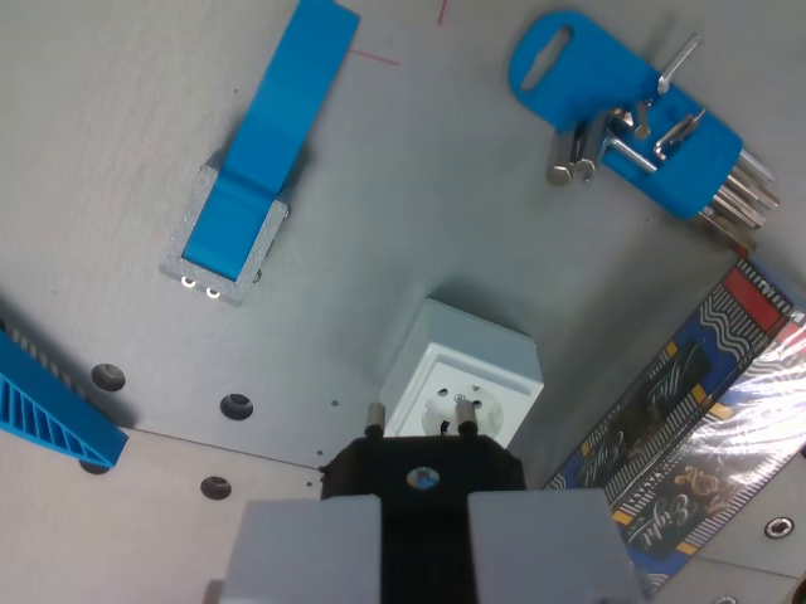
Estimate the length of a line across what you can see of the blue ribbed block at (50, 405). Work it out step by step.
True span ≈ 3.3 cm
Edge pixels: (24, 438), (66, 386)
Apparent span = √((66 - 24)² + (438 - 386)²) = 67 px
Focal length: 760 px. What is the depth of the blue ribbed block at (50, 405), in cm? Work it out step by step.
Depth = focal length · true span / apparent span = 760 · 3.3 / 67 = 37.4 cm
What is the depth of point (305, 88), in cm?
32.5
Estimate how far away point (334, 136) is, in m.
0.352
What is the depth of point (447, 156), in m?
0.358
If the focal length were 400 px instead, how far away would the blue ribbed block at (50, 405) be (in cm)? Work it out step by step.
Depth = focal length · true span / apparent span = 400 · 3.3 / 67 = 19.7 cm
